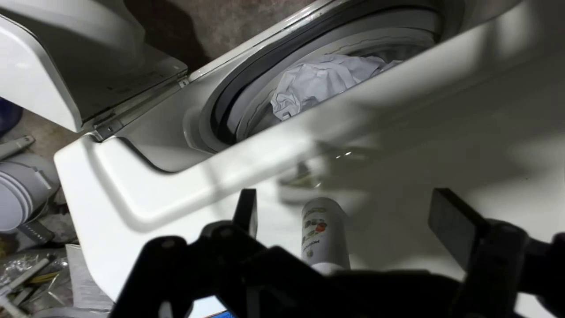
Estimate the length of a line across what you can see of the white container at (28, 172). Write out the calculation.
True size: about 26.7 cm
Opposite edges: (29, 153), (29, 217)
Size in pixels = 217 - 153 = 64 px
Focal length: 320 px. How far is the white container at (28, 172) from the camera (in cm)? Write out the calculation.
Depth = focal length * true size / size in pixels = 320 * 26.7 / 64 = 133.5 cm
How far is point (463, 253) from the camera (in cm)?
13.2
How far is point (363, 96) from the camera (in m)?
0.314
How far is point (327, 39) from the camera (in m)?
0.756
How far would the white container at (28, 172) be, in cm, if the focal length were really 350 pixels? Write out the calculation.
Depth = focal length * true size / size in pixels = 350 * 26.7 / 64 = 146.0 cm
